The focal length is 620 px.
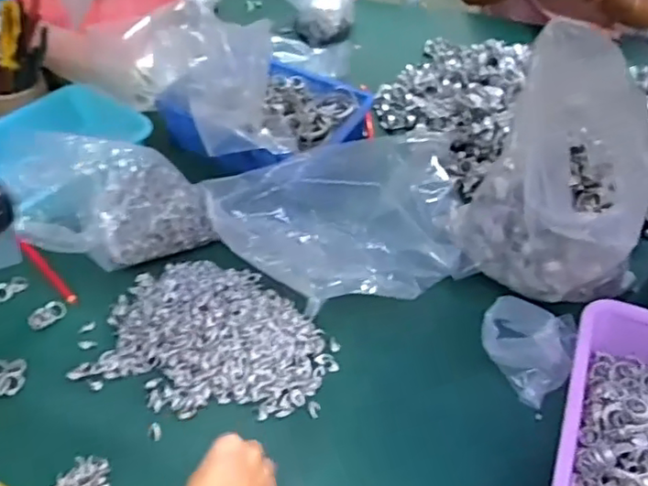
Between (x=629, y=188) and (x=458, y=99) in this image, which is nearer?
(x=629, y=188)

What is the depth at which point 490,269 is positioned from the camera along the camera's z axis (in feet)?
2.556

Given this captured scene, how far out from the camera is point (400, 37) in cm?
138.1

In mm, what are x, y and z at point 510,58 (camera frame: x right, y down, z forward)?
(323, -322, 1072)

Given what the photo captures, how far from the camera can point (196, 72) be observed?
92.3 cm

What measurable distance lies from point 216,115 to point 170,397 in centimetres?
38.8

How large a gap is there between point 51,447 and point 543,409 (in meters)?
0.533

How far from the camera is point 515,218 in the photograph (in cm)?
70.3

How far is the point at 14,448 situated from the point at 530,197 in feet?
1.984

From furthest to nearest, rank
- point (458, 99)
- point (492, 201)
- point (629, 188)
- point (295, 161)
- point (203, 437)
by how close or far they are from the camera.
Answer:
point (458, 99) → point (295, 161) → point (492, 201) → point (203, 437) → point (629, 188)

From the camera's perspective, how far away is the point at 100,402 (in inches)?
27.19

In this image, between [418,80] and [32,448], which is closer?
[32,448]

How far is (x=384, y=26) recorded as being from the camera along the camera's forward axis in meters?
1.386

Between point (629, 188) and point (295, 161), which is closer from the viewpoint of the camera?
point (629, 188)

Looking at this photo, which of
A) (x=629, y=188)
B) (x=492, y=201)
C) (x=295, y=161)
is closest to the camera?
(x=629, y=188)

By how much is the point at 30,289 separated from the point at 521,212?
614mm

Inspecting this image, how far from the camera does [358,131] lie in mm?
975

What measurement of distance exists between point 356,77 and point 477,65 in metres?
0.451

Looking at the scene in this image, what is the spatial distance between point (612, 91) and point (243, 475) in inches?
20.56

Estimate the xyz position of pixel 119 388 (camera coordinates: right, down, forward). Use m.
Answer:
(-0.233, 0.166, 0.702)

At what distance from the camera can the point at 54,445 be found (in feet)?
2.140

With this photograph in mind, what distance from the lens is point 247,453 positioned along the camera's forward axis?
1.777 ft

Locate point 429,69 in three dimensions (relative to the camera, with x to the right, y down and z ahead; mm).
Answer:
(181, -299, 1059)
